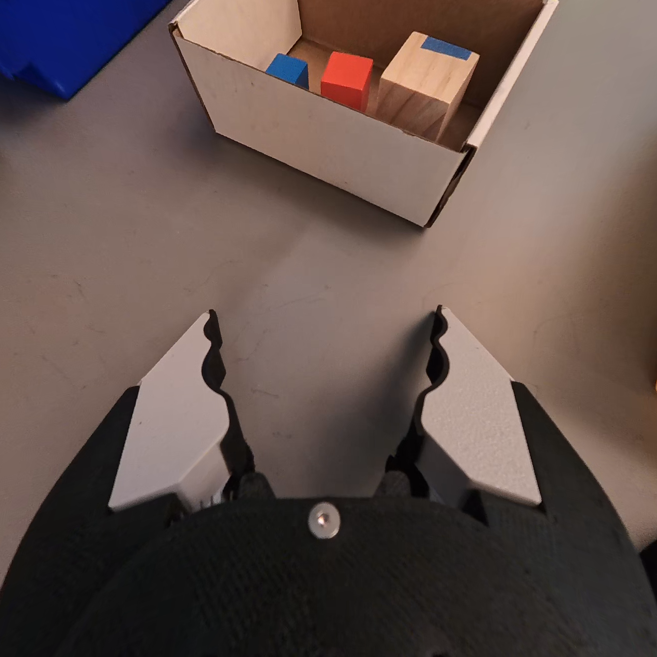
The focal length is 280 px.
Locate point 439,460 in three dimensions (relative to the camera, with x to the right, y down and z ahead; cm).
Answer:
(2.6, 3.1, 6.6)

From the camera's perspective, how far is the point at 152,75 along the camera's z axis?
197 mm

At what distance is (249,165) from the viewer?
176 mm

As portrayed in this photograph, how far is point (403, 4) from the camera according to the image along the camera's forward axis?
15.8 cm

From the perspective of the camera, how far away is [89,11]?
0.177 meters

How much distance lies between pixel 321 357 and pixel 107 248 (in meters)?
0.141

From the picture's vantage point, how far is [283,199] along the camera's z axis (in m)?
0.169

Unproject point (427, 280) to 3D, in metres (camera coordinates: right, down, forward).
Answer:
(0.056, -0.027, 0.155)

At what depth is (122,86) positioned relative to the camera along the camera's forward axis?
19.4cm

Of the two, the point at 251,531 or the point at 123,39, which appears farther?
the point at 123,39

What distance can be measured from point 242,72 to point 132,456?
0.164 meters

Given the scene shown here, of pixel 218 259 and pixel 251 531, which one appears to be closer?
pixel 251 531

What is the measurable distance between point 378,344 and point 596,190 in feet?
0.551

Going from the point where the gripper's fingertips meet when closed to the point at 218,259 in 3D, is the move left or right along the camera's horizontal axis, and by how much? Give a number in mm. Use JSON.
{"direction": "left", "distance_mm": 62}

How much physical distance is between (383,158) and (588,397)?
0.509 feet

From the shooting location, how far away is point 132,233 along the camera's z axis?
164mm

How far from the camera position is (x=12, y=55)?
15.7 cm

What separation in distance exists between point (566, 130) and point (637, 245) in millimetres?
88

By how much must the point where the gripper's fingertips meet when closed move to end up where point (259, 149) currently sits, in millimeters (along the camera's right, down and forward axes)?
(-42, -99, 20)

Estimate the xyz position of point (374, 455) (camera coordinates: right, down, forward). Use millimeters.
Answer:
(22, 61, 132)

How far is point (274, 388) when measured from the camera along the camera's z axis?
14.0 cm

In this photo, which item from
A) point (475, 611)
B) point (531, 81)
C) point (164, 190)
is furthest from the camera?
point (531, 81)

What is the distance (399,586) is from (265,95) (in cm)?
18.4

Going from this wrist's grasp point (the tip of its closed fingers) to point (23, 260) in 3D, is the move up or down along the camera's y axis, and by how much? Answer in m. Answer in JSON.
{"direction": "up", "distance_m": 0.026}

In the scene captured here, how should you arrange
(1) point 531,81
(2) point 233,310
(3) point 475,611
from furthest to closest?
(1) point 531,81 > (2) point 233,310 > (3) point 475,611

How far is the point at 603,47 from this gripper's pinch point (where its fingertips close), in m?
0.281

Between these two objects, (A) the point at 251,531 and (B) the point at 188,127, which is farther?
(B) the point at 188,127
